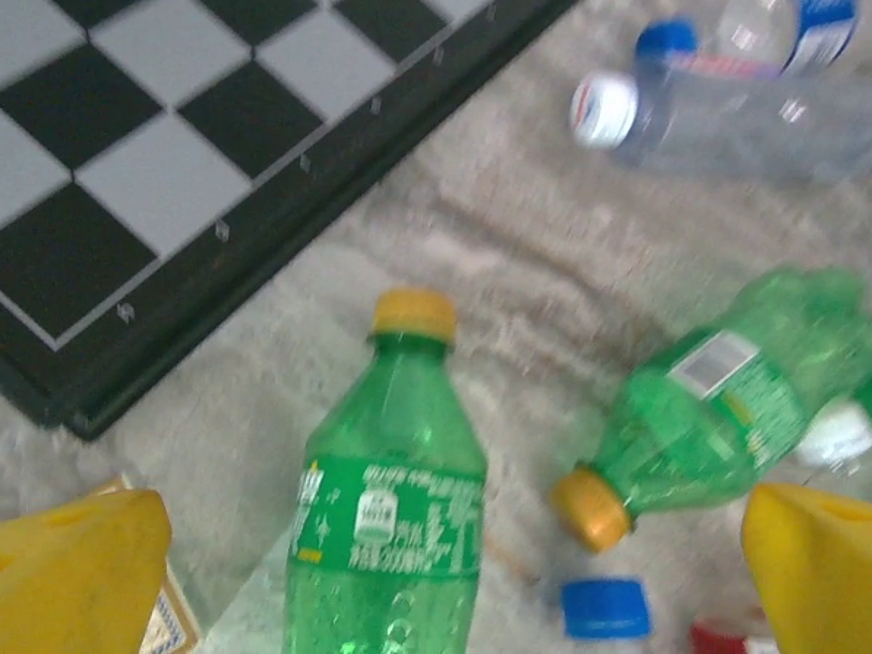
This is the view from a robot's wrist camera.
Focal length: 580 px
Could you estimate how far the green bottle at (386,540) is from the gripper's fingertips in each direction? Please give signed x, y, z in cm, where the axes are x forward, y right, z up. (6.6, -1.7, -3.1)
